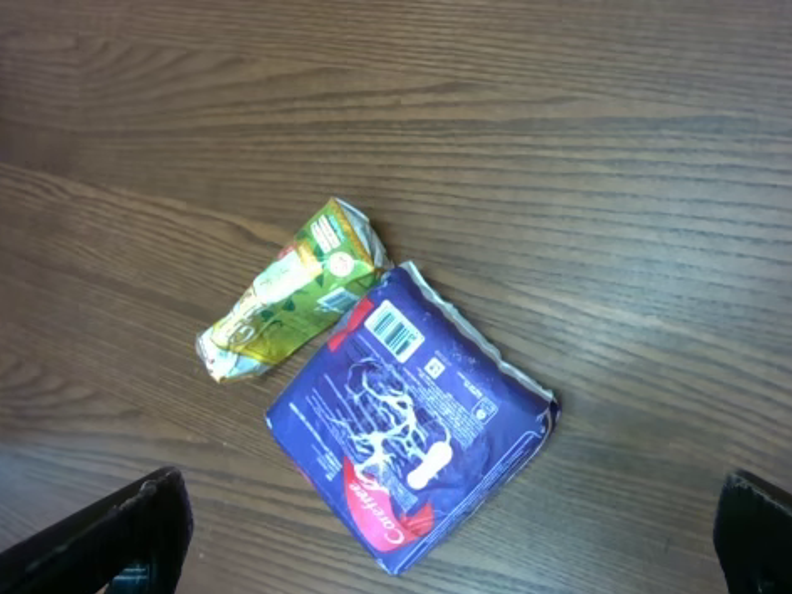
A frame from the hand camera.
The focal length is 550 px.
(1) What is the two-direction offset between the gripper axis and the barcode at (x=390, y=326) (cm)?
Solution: The sideways and vertical offset from the gripper's axis to the barcode at (x=390, y=326) is 3.4 cm left and 6.5 cm down.
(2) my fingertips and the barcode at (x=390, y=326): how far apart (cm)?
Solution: roughly 20.5 cm
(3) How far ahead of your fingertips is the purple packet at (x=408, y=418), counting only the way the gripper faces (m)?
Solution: The purple packet at (x=408, y=418) is 0.163 m ahead.
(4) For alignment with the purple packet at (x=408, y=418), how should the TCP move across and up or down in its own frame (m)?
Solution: To center the purple packet at (x=408, y=418) on the tool axis, the gripper moves 0.023 m left and 0.105 m down.
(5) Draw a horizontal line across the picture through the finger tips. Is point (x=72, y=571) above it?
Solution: No.
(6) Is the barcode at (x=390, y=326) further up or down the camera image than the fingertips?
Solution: The barcode at (x=390, y=326) is further up in the camera image.
